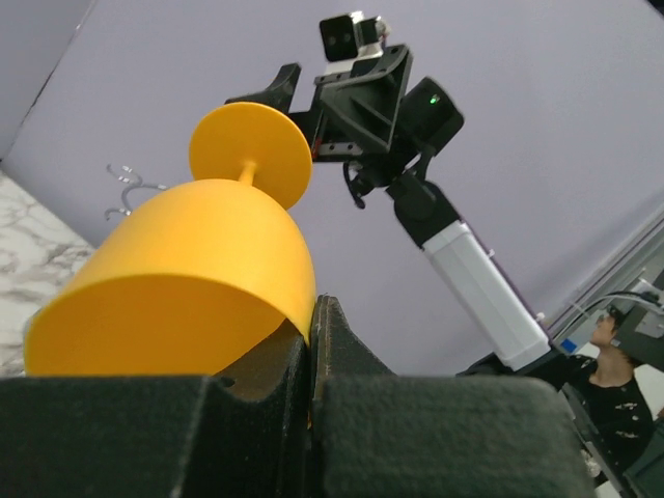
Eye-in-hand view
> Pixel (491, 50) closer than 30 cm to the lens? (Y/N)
N
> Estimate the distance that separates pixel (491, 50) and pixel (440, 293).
43.4 cm
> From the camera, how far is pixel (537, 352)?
44.7 cm
